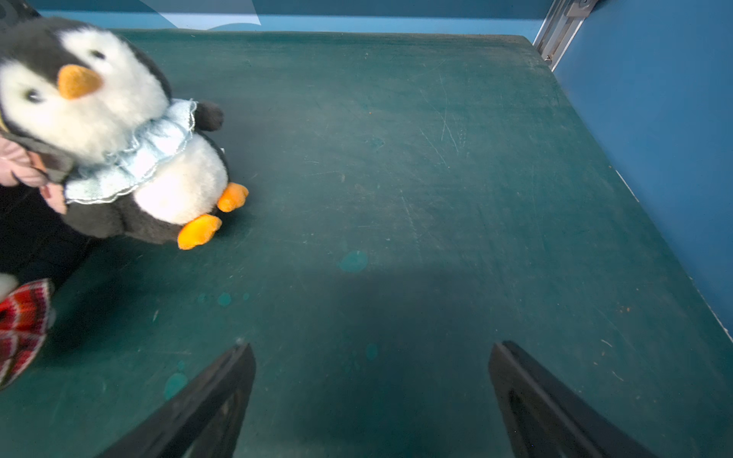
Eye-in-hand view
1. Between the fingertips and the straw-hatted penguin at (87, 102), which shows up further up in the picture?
the straw-hatted penguin at (87, 102)
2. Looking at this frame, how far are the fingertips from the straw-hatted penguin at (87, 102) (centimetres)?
16.6 centimetres
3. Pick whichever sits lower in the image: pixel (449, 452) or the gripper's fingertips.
pixel (449, 452)
